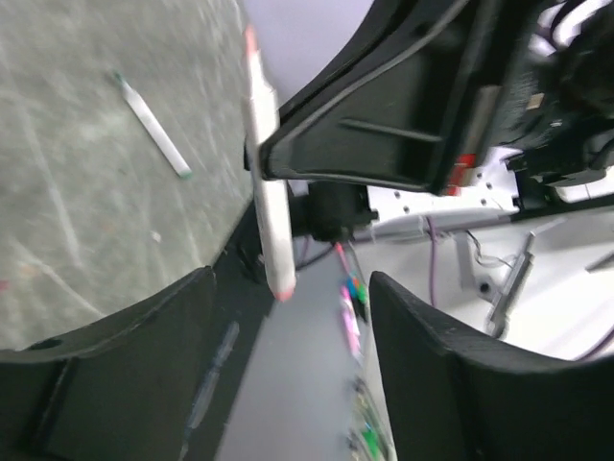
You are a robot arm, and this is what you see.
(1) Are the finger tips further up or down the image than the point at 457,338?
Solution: In the image, the finger tips appear further up.
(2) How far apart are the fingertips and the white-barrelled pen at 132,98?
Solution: 273 mm from the fingertips.
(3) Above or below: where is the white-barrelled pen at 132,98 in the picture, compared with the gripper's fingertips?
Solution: The white-barrelled pen at 132,98 appears above the gripper's fingertips in the picture.
